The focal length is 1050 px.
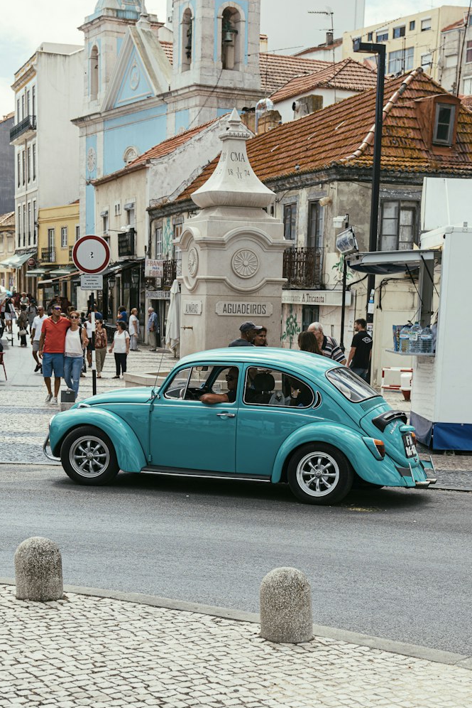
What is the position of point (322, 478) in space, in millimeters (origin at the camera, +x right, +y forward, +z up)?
(899, 10939, -1286)

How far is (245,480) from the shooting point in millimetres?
12068

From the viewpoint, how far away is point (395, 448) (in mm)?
11048

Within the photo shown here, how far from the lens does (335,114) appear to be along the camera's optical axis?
32.0 metres

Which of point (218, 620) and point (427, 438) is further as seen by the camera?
point (427, 438)

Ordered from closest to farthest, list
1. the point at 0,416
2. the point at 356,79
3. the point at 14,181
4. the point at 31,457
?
the point at 31,457 → the point at 0,416 → the point at 356,79 → the point at 14,181

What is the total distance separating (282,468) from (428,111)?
66.7ft

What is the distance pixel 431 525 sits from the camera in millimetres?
10252

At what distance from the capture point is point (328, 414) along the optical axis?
10.9m

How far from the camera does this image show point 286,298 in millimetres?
30270

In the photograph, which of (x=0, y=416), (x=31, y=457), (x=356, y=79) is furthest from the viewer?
(x=356, y=79)

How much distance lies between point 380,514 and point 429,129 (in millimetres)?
20385

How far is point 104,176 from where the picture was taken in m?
51.4

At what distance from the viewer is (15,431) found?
16.6m

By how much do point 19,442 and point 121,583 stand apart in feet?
26.5

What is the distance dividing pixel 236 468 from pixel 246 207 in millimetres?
8447

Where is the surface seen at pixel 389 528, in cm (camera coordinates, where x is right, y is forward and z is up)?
(146, 1005, -166)

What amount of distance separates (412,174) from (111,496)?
1911 cm

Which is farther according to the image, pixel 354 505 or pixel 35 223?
pixel 35 223

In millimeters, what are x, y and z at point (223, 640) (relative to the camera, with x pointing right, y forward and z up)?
(-77, 6282, -1701)

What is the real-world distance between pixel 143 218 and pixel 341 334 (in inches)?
849

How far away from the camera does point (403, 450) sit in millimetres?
11137

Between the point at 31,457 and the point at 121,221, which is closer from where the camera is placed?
the point at 31,457
